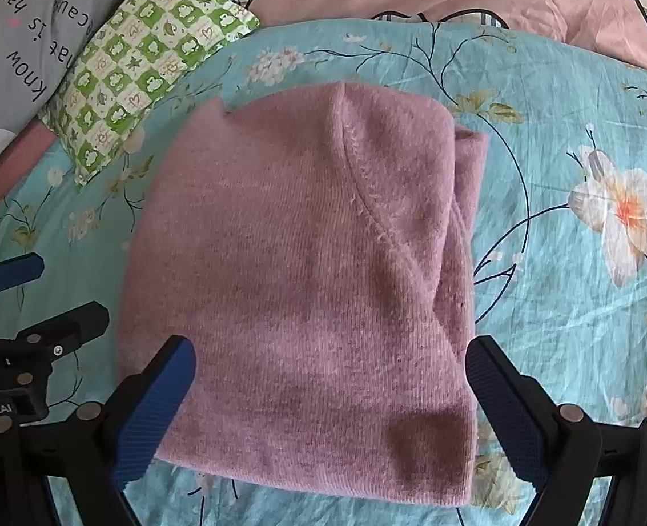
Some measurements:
[INFO] spatial distance the mauve knit garment seen at (x=310, y=298) to the teal floral sheet seen at (x=619, y=349) (mm): 200
[INFO] more distant: the teal floral sheet seen at (x=619, y=349) or pixel (x=108, y=452): teal floral sheet seen at (x=619, y=349)
[INFO] the mauve knit garment seen at (x=310, y=298) camera range (mm): 167
[INFO] pixel (x=522, y=349) z distance from camera (mm): 178
[INFO] pixel (x=605, y=140) range from camera (mm): 207
[INFO] pixel (x=54, y=175) depth from viewpoint (mm): 418
